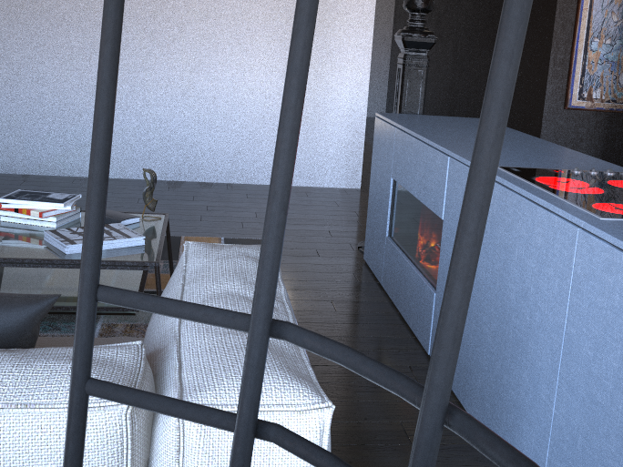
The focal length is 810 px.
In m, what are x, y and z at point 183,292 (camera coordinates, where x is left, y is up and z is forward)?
(0.30, -0.14, 1.91)

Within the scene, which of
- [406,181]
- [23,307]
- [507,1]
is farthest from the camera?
[406,181]

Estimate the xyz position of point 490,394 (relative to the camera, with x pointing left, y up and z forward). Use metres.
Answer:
(-0.56, -0.51, 2.56)

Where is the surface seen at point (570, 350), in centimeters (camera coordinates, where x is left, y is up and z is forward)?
(-65, -29, 202)

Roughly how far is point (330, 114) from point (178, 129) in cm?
121

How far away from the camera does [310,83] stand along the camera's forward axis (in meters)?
6.37

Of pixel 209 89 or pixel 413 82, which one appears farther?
pixel 209 89

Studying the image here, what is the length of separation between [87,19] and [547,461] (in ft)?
16.5

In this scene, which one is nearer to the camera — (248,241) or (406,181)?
(406,181)

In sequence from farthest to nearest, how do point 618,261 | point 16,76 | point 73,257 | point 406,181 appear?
1. point 16,76
2. point 406,181
3. point 73,257
4. point 618,261

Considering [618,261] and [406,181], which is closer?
[618,261]

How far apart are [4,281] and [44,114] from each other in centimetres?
327

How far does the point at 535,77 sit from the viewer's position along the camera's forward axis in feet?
22.5

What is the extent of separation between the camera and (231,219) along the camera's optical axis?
5.29 metres

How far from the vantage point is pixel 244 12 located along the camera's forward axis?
6.17m

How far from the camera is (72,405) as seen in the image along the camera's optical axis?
0.50 m

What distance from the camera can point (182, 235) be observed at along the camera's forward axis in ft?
15.9

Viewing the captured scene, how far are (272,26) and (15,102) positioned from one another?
204 cm

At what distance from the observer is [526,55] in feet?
23.1

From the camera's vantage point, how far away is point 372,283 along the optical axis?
416 centimetres

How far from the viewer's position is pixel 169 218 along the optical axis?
5.23 meters

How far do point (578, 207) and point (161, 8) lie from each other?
15.3ft

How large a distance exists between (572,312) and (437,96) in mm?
7980
